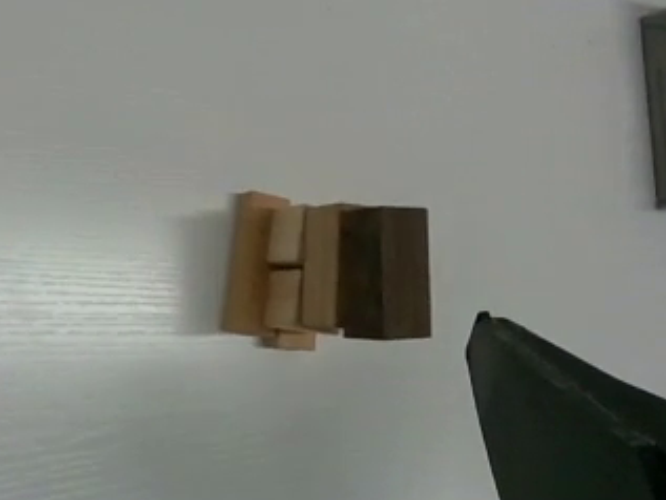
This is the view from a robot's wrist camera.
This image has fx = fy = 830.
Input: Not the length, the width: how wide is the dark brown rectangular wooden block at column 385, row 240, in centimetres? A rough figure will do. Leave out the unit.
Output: 4
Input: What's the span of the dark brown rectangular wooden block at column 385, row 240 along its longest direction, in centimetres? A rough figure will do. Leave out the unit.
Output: 6
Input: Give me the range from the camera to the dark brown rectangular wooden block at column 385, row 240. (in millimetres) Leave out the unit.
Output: 368
